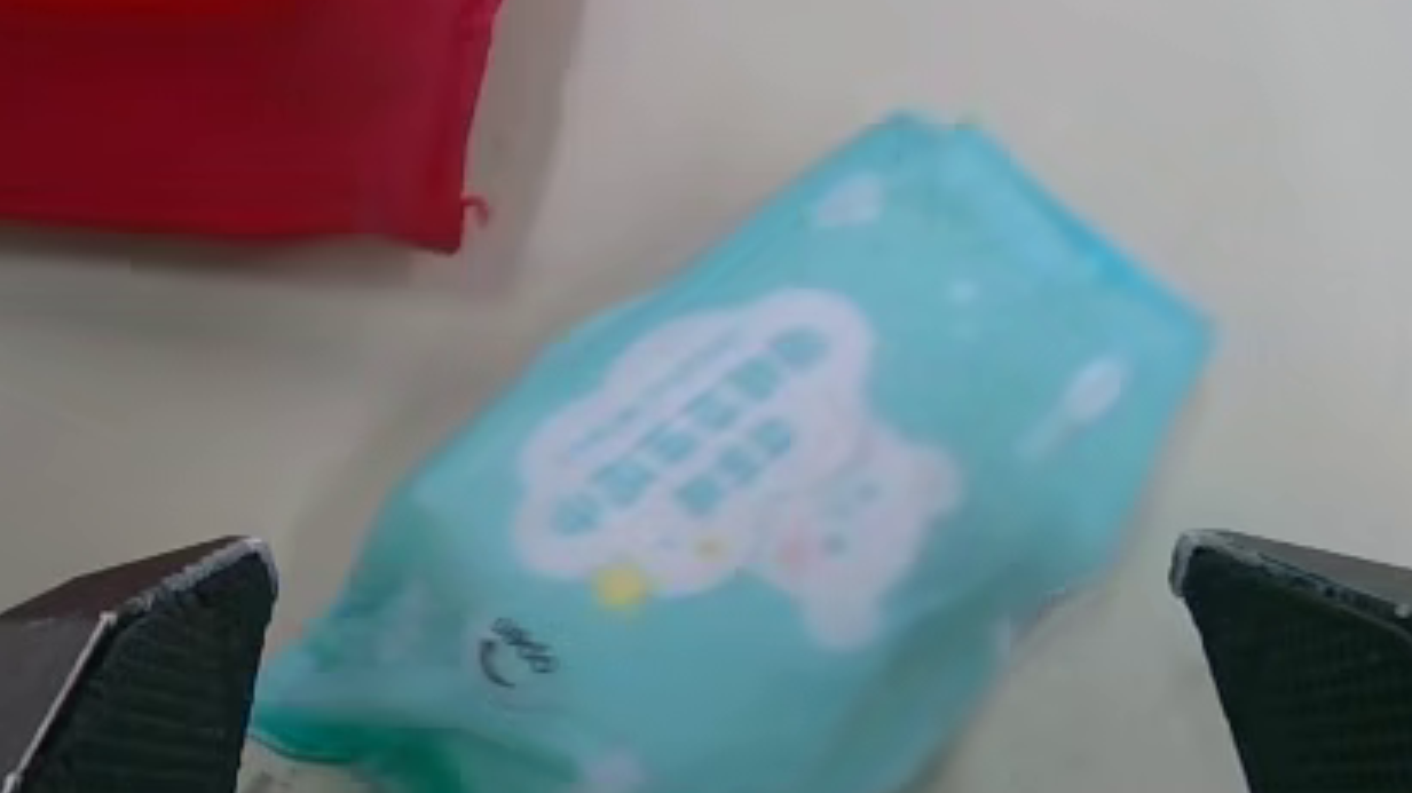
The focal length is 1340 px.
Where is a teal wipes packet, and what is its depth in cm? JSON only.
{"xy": [740, 458], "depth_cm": 12.4}
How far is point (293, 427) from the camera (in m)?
0.143
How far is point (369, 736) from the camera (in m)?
0.115
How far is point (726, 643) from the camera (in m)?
0.117
